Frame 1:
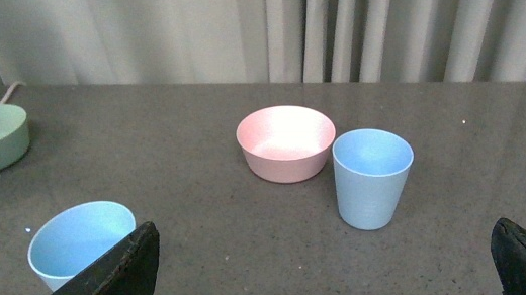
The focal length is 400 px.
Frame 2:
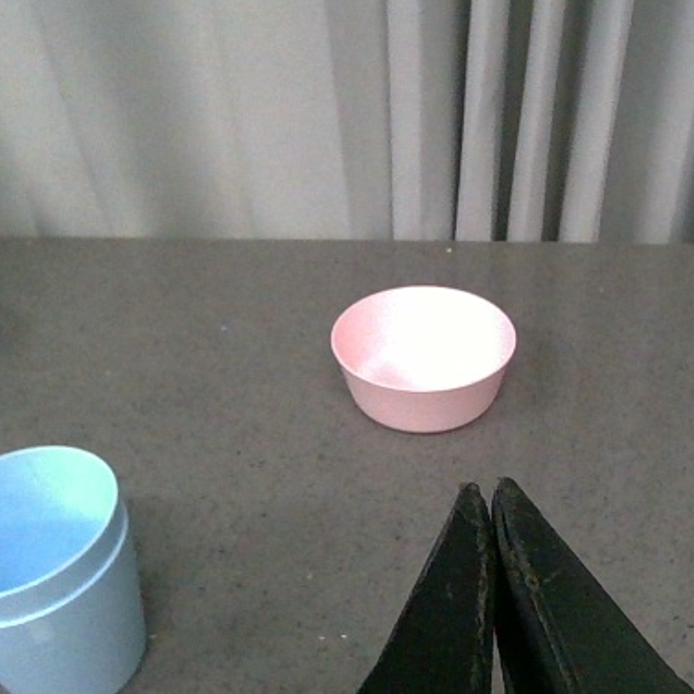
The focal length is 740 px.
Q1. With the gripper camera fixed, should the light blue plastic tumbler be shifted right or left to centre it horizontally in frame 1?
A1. left

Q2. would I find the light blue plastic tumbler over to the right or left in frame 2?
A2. left

